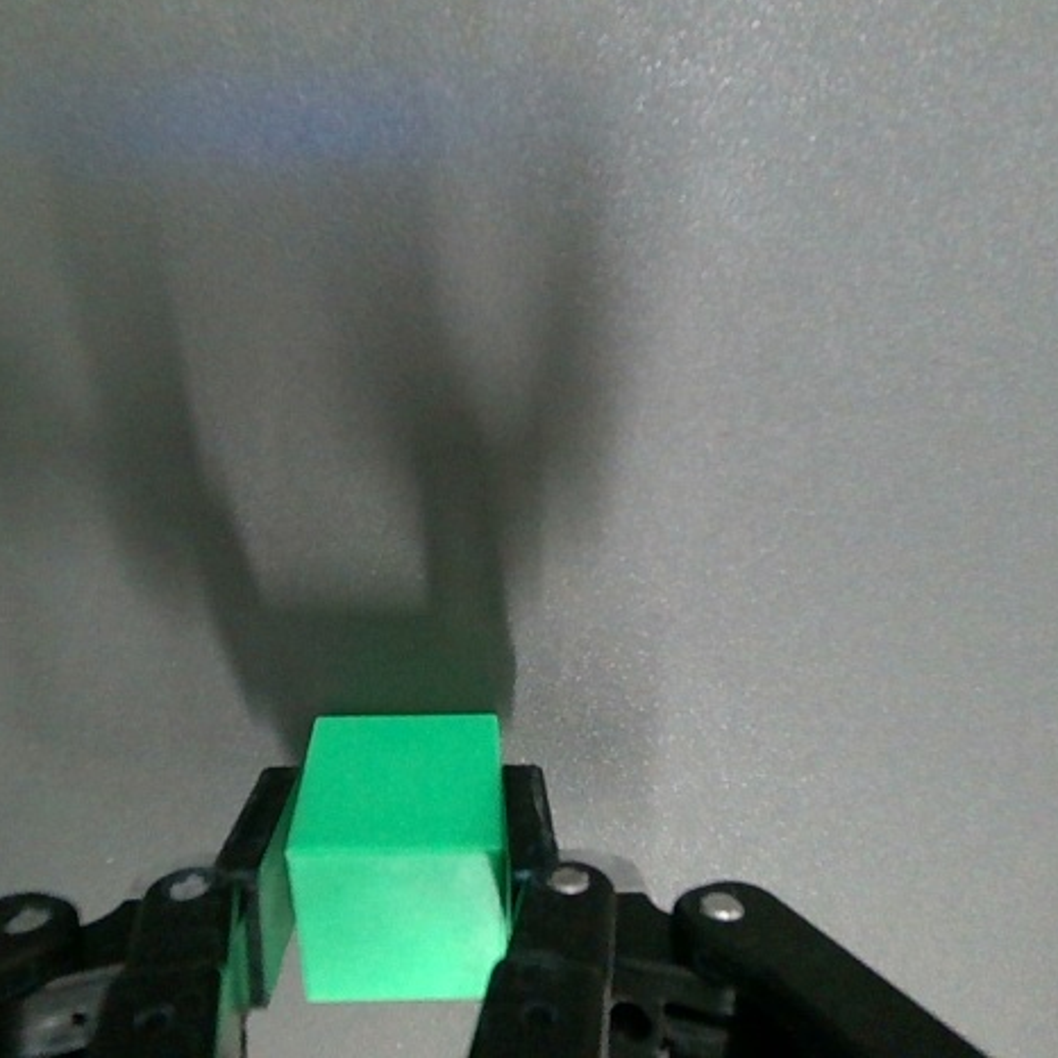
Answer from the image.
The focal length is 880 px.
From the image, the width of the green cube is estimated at 3.3 centimeters.
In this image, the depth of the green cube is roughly 13.6 centimeters.
